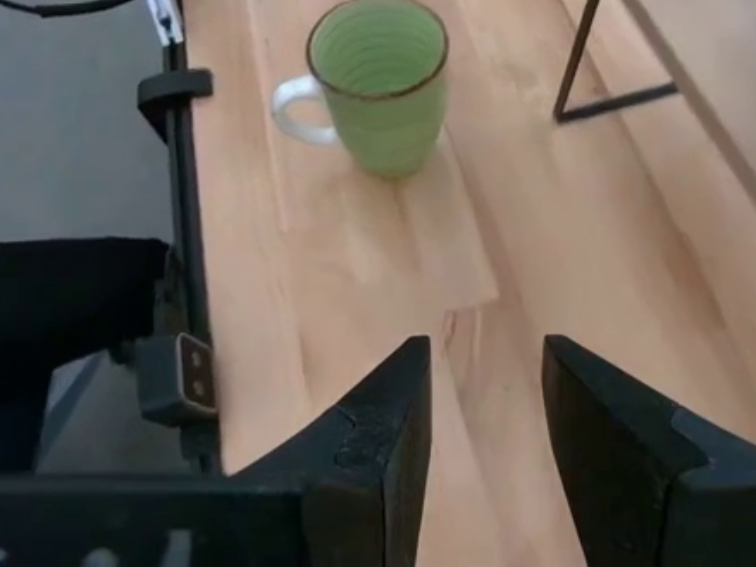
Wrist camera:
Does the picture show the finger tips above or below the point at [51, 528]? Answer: above
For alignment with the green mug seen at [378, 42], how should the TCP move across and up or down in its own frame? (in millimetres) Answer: 53 to the left, then 62 up
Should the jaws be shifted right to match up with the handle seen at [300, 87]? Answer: no
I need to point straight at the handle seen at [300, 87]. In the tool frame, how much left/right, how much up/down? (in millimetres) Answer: 100 to the left, then 35 up
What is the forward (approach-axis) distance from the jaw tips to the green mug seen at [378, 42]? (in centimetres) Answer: 30.9
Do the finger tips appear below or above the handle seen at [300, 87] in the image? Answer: below
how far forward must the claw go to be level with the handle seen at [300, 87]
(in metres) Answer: 0.276
